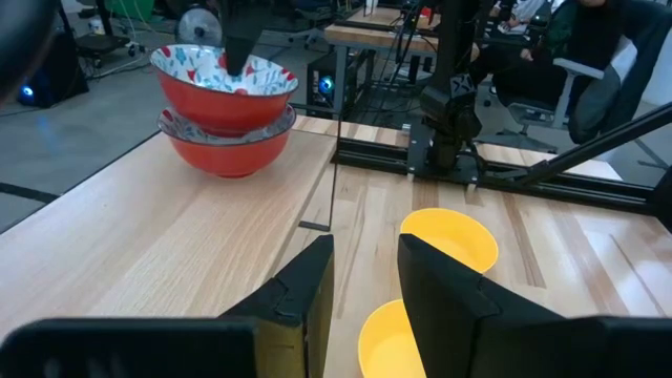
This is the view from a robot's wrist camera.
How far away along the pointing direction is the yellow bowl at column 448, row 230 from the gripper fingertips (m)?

0.328 metres

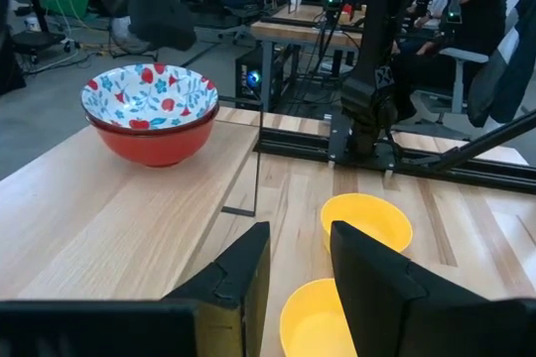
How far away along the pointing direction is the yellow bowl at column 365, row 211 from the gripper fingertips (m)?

0.333 metres

